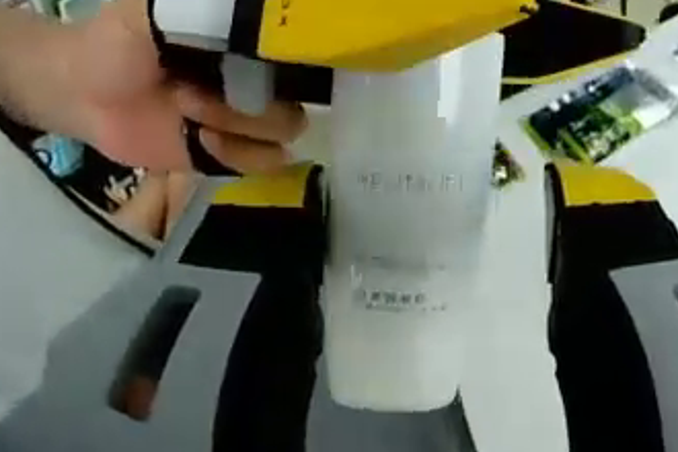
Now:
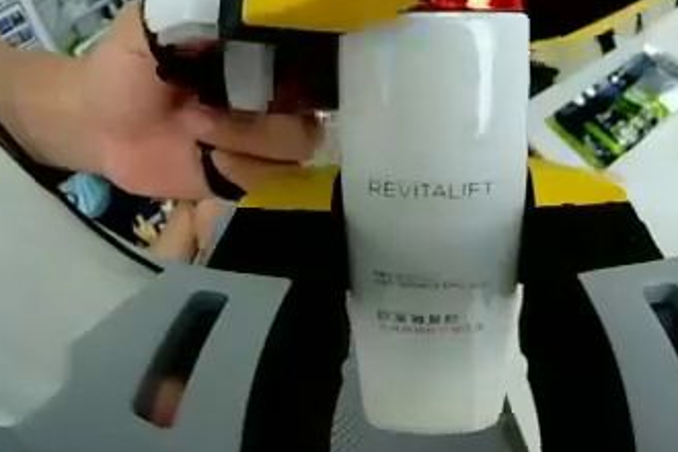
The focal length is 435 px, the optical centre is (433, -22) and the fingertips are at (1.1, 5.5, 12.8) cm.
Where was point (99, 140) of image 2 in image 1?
[84, 109]
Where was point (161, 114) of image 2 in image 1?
[150, 90]
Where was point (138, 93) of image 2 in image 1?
[130, 70]
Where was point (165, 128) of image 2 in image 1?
[153, 104]
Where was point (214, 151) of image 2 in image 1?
[201, 129]
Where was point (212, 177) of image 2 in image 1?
[196, 153]
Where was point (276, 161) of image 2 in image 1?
[259, 141]
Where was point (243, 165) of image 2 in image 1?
[227, 144]
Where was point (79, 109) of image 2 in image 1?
[65, 77]
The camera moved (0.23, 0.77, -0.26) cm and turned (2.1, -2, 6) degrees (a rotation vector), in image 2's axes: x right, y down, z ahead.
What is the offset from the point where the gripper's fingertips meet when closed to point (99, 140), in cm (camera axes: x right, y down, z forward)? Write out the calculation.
In image 1: (84, 109)
Lens distortion: too large to triangulate
Estimated depth ~ 14.1 cm
Right of the camera ~ -14.9 cm
Down from the camera ~ 7.3 cm
From the fingertips = (right, down, depth) - fingertips = (-14.9, 7.3, 14.1) - (1.1, 5.5, 12.8) = (-16.0, 1.8, 1.3) cm
Between the fingers? no
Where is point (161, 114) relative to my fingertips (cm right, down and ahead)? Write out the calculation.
In image 1: (150, 90)
Lens distortion: too large to triangulate
Estimated depth ~ 14.2 cm
Right of the camera ~ -10.8 cm
Down from the camera ~ 5.4 cm
From the fingertips = (right, down, depth) - fingertips = (-10.8, 5.4, 14.2) - (1.1, 5.5, 12.8) = (-11.9, -0.1, 1.4) cm
Between the fingers? no
